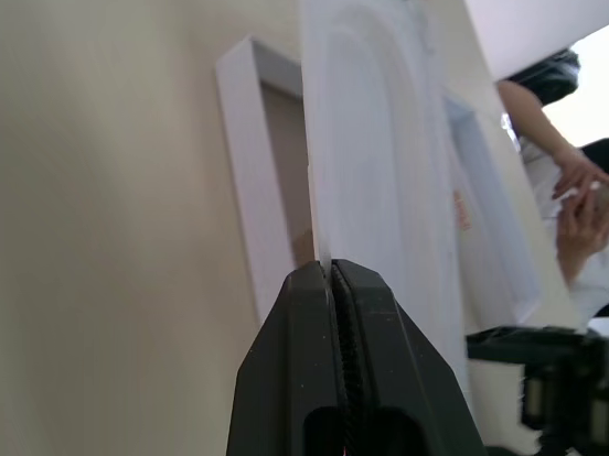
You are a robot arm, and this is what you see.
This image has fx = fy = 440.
Input: From the camera's point of view, which is nearer: the point at x=106, y=134 or the point at x=601, y=398?
Output: The point at x=106, y=134.
Input: Okay, how far behind the point at x=103, y=149 does the point at x=407, y=270 sit, in cm?
Output: Approx. 3.4cm.
Input: How far off is the point at x=209, y=83 from whoever took this picture, in cm?
Output: Approx. 17.6cm.
Input: what is distance of the point at x=181, y=169 to the camera
In cm, please.
Output: Approx. 15.2cm.
Input: Depth to the point at x=403, y=56, please. In cm, please.
Output: Approx. 17.2cm.
Input: Give the 3D distance separating the point at x=181, y=169 and the point at x=209, y=83. In cm, please.
Output: Approx. 4.6cm.
